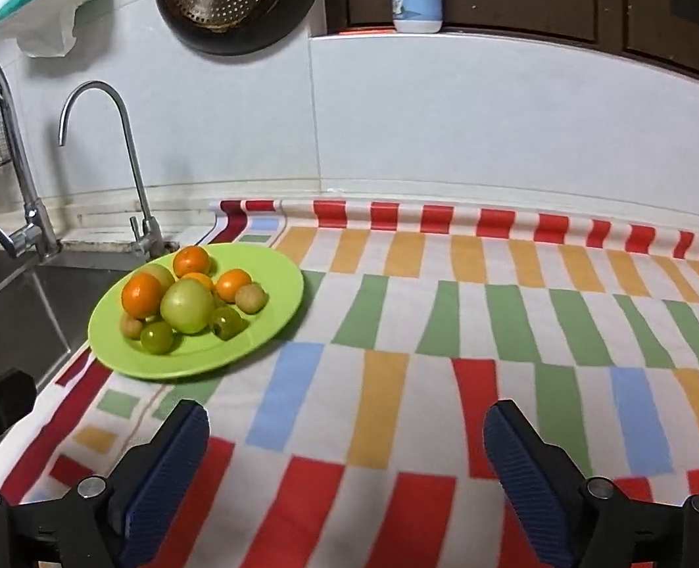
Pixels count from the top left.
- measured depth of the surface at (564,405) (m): 0.26
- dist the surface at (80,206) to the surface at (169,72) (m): 0.32
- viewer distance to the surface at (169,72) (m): 0.47
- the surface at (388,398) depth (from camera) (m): 0.28
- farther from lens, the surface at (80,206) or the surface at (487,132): surface at (80,206)
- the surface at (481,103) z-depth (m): 0.43
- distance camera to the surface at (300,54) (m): 0.44
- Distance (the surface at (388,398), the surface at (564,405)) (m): 0.13
